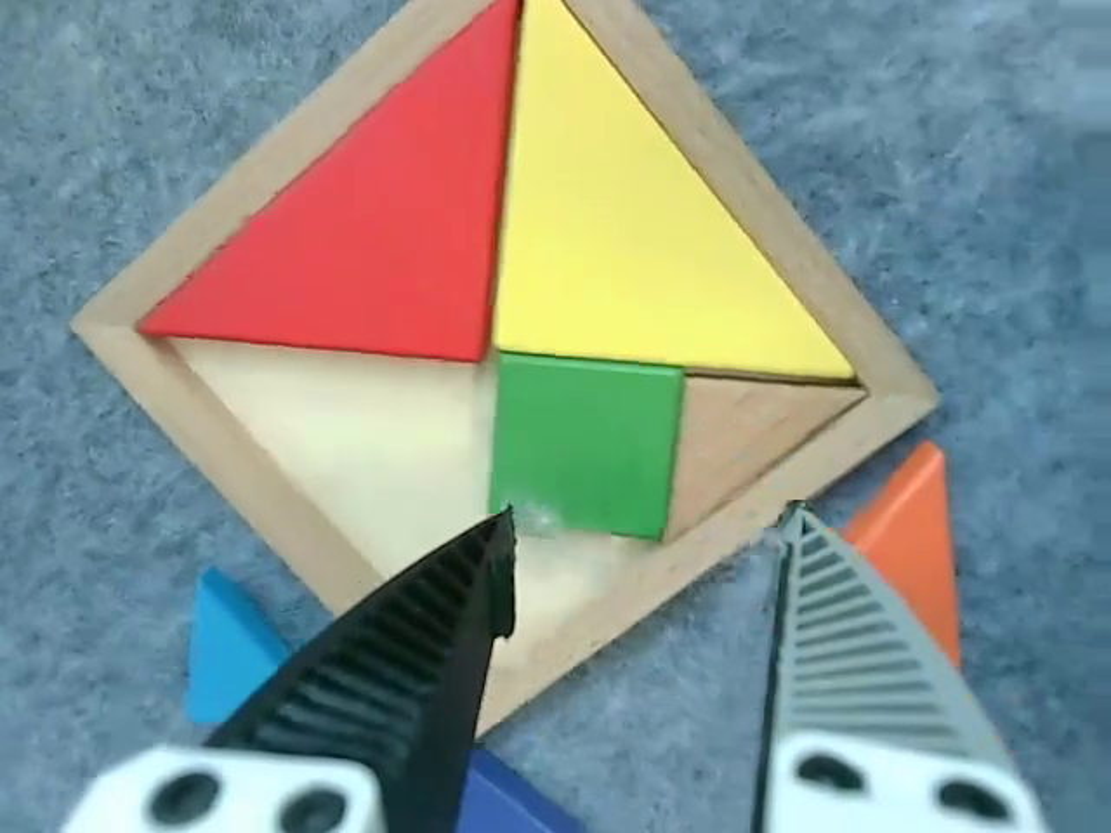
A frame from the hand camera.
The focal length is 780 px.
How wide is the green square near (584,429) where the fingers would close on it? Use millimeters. around 34 mm
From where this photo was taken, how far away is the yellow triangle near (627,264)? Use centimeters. around 14.1 cm
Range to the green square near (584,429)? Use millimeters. around 147 mm
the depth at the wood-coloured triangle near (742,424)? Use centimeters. around 14.5 cm
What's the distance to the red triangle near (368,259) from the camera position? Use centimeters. around 14.5 cm
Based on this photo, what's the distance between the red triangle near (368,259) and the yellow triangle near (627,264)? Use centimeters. around 4.8 cm
